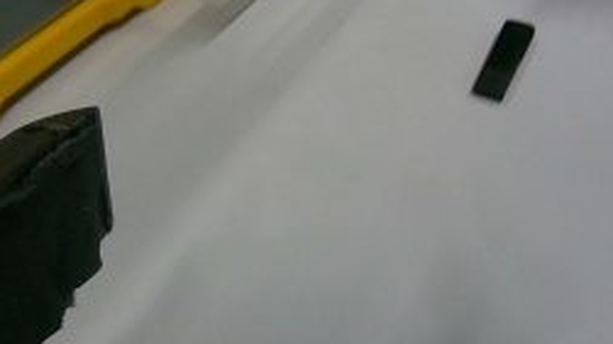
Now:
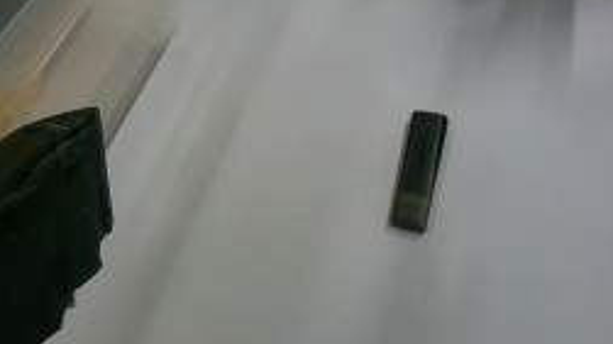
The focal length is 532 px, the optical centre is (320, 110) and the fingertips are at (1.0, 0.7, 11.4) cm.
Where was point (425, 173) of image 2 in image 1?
[511, 57]
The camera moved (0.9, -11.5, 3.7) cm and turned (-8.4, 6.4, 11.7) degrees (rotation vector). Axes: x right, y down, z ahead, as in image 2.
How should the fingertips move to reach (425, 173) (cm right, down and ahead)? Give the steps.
In image 1: (511, 57)
Lens distortion: small
With the camera's turn undone = (511, 57) rotated by (8.4, -6.4, -11.7) degrees = (429, -52)
Shift in y = -52 - 173 = -225 px
Pixels from centre = -52 - 110 = -162 px
Depth = (focal length · move down - pixels from centre · move ahead) / shift = (532 · (-11.5) - (-162) · 3.7) / (-225) = (-6118 - (-599.4)) / (-225) = -5518.6 / (-225) = 24.5 cm
Right of the camera = (x - centre x) · depth / focal length = (425 - 320) · 24.5 / 532 = 4.8 cm
Down from the camera = (y - centre y) · depth / focal length = (173 - 110) · 24.5 / 532 = 2.9 cm
Offset = (right, down, depth) - fingertips = (4.8, 2.9, 24.5) - (1.0, 0.7, 11.4) = (3.8, 2.2, 13.1) cm
If I closed now, would that point be between the fingertips? no
